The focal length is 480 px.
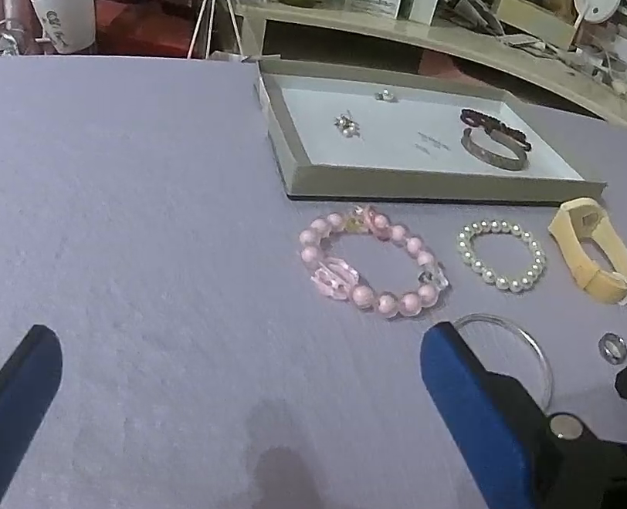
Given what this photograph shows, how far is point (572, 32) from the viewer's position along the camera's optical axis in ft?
3.194

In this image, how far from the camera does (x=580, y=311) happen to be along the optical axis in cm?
28.1

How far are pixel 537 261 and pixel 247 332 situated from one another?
20.4cm

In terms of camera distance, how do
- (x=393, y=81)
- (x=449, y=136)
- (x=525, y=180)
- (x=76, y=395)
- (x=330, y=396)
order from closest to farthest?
1. (x=76, y=395)
2. (x=330, y=396)
3. (x=525, y=180)
4. (x=449, y=136)
5. (x=393, y=81)

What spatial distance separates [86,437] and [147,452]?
0.082 feet

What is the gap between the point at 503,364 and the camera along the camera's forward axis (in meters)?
0.237

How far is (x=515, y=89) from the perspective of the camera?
848 millimetres

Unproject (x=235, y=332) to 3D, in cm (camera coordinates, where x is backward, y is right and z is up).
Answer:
(-22.0, -3.6, -3.7)

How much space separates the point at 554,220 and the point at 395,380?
19.5cm

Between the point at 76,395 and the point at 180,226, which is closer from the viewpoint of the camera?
the point at 76,395

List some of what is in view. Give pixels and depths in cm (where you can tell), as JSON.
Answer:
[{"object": "cluttered beige desk", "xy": [398, 25], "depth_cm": 82.8}, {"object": "pink bracelet", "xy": [367, 264]}]

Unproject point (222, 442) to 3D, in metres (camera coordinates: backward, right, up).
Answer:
(-0.177, -0.034, -0.076)

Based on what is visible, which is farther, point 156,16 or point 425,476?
point 156,16

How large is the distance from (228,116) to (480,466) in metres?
0.353

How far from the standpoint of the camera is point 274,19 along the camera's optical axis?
2.355 ft

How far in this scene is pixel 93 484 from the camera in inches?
5.88

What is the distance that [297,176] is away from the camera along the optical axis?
294mm

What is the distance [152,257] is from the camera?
0.800ft
